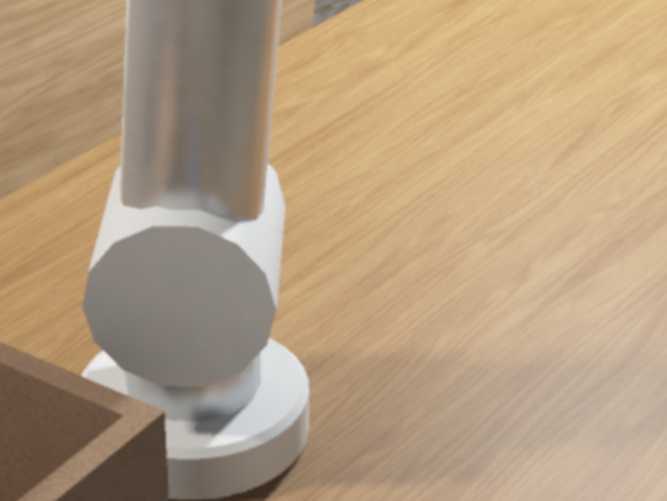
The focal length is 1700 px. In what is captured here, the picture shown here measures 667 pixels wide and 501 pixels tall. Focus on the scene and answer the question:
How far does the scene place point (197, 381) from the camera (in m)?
0.88

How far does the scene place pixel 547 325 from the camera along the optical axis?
3.479ft

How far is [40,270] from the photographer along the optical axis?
110.8 centimetres

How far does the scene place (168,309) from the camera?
0.86 meters

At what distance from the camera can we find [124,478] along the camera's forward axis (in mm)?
763

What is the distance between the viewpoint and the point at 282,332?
105.0cm

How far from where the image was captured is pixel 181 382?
0.88 m
